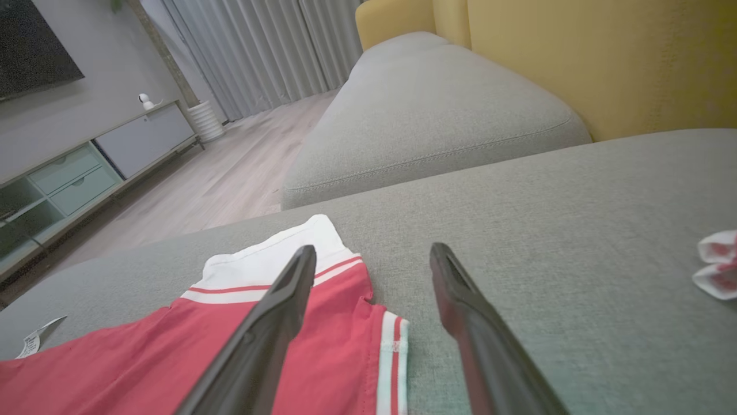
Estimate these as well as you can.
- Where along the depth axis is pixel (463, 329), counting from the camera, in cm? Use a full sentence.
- The distance between the lens and pixel (463, 329) is 7.5 centimetres.
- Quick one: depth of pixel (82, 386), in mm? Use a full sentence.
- Along the camera's viewing axis, pixel (82, 386) is 190 millimetres out.
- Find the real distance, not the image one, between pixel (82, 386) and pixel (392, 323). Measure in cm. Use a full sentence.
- As the crow flies, pixel (82, 386) to pixel (392, 323) is 22.7 centimetres.
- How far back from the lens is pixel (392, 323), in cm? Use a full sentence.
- The camera is separated from pixel (392, 323) by 16.0 centimetres.
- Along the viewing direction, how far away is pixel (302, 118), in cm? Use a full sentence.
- The range from the camera to pixel (302, 118) is 253.8 centimetres.
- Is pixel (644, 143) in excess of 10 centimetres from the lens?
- Yes.
